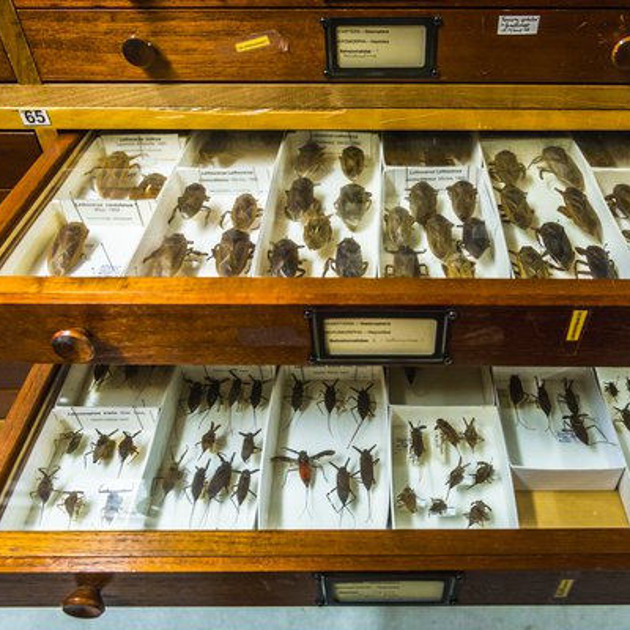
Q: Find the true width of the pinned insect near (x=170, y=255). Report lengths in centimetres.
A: About 2 cm.
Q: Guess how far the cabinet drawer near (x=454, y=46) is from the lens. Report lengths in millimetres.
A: About 543 mm.
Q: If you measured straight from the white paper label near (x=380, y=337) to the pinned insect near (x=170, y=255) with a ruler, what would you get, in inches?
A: About 7 in.
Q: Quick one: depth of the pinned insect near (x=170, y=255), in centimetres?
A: About 57 cm.
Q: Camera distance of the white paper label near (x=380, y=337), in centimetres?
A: About 50 cm.
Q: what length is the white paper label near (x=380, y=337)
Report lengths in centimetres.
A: About 6 cm.
